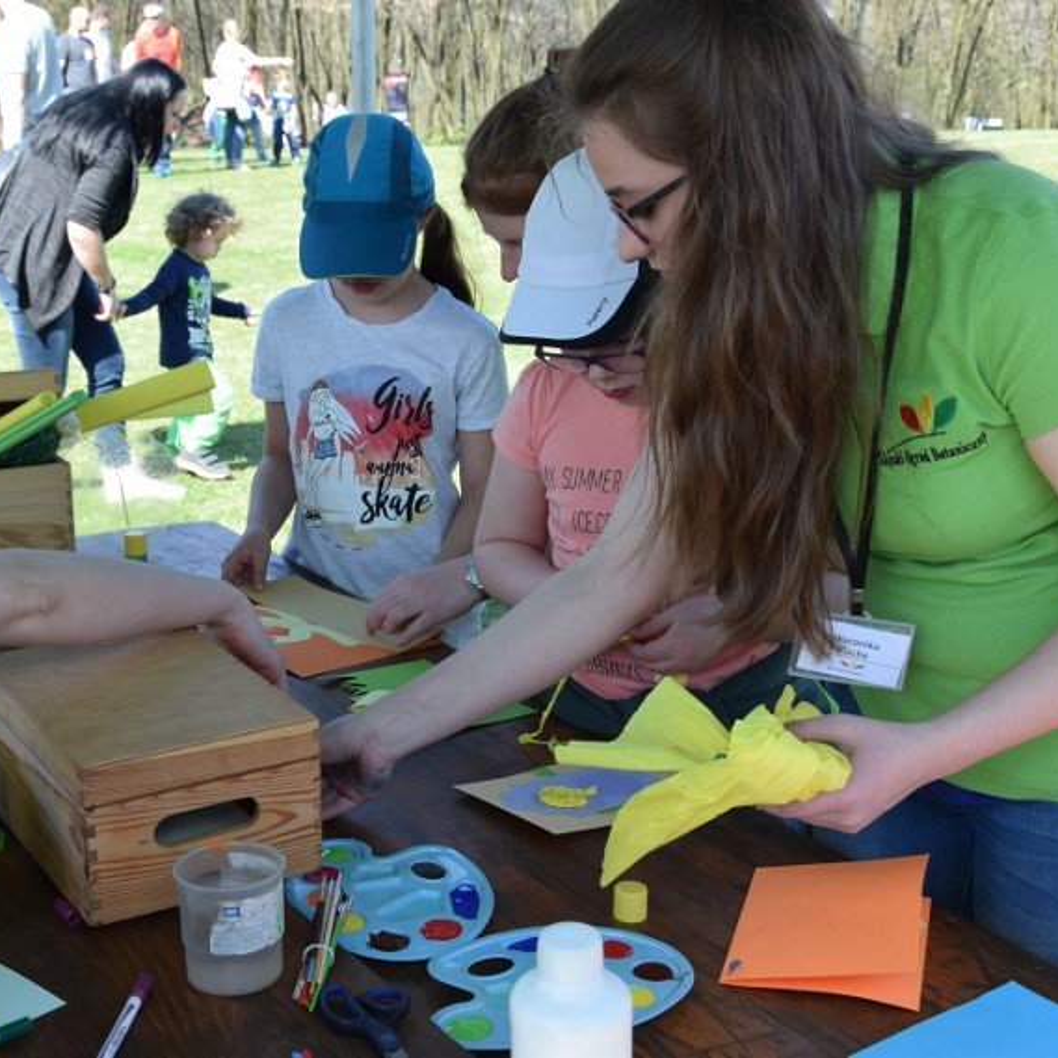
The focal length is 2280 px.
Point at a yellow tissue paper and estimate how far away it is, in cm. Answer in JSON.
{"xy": [703, 768], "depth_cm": 174.6}
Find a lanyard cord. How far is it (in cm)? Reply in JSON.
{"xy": [874, 426], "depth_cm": 185.9}
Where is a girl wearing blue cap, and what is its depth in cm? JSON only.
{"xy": [374, 389], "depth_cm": 282.9}
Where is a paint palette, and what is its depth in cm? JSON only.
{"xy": [517, 958], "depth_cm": 178.2}
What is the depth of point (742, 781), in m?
1.750
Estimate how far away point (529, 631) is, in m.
2.067
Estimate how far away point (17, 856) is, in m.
1.929
